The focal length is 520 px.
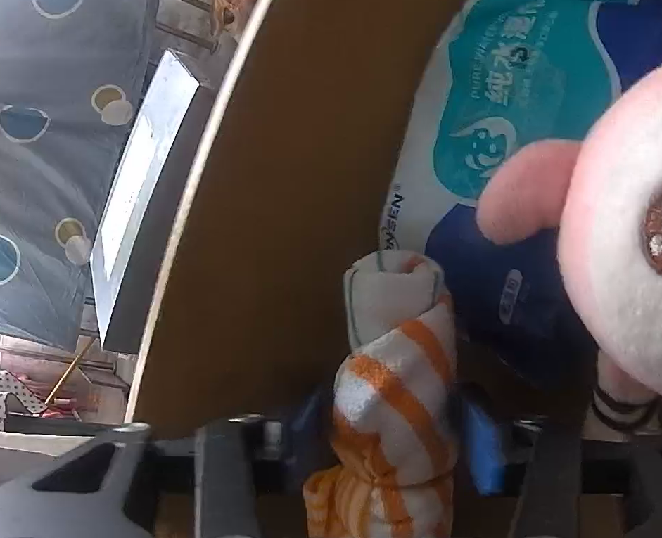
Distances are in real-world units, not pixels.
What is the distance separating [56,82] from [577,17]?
2049 millimetres

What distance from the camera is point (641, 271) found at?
9.6cm

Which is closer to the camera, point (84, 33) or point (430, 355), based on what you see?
point (430, 355)

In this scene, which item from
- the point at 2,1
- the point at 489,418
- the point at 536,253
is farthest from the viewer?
the point at 2,1

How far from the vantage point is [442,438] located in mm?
114

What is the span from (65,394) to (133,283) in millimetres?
1378

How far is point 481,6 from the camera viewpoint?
18.1cm

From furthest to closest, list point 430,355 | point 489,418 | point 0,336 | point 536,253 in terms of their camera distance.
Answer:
1. point 0,336
2. point 536,253
3. point 430,355
4. point 489,418

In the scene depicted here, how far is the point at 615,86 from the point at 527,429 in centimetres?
11.5

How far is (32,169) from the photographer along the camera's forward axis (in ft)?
5.797

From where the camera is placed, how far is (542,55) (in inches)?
6.23

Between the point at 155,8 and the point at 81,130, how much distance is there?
22.00 inches

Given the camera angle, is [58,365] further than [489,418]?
Yes

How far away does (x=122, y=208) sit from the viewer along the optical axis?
109.6cm

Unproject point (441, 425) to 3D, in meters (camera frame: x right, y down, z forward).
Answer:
(0.025, 0.036, 0.114)

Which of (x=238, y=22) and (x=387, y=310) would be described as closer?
(x=387, y=310)

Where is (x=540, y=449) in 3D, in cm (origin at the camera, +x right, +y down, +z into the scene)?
(3.4, 3.0, 7.7)

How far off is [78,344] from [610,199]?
2276 mm

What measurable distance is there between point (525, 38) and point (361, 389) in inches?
5.24

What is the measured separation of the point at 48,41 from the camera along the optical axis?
5.475 feet

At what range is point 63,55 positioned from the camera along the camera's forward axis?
1.715 meters

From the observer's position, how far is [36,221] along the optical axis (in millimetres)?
1824

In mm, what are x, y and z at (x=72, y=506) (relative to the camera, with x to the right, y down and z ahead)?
(-39, 34, 64)
